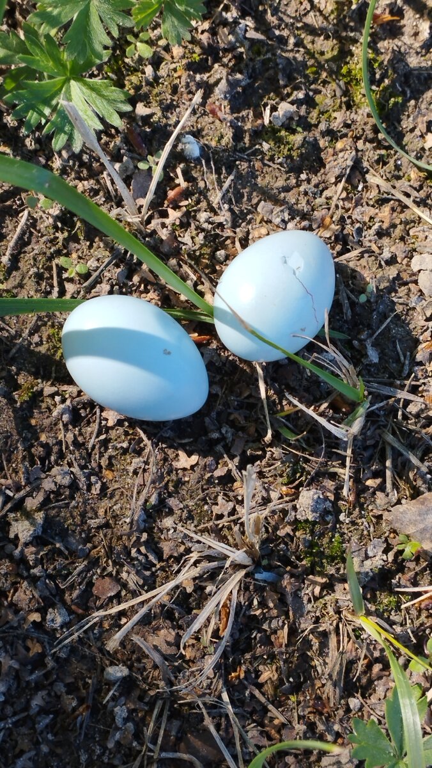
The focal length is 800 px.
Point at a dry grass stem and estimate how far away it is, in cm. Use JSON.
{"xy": [167, 153], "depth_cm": 15.7}
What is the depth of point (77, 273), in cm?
15.8
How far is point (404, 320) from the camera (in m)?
0.16
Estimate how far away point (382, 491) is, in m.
0.16
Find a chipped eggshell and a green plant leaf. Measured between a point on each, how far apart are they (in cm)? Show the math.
Chipped eggshell: at (133, 358), depth ≈ 13.7 cm
Green plant leaf: at (310, 367), depth ≈ 13.5 cm
Difference in the image plane ≈ 3.0 cm
Depth difference = 13.7 - 13.5 = 0.2 cm
Total distance = sqrt(difference in the image plane^2 + depth difference^2) = sqrt(3.0^2 + 0.2^2) = 3.0 cm
